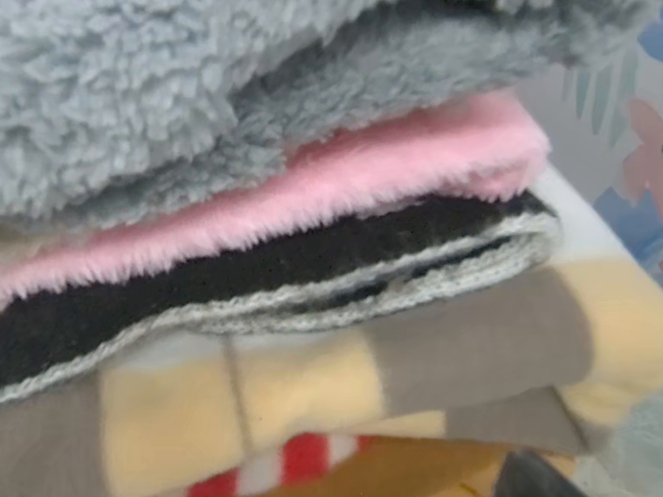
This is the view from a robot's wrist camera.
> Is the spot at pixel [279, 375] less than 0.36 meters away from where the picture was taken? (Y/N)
Y
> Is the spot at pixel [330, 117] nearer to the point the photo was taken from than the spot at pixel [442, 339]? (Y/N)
Y
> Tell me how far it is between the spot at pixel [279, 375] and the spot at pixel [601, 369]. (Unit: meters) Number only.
0.087
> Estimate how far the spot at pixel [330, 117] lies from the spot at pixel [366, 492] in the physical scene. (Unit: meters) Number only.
0.133
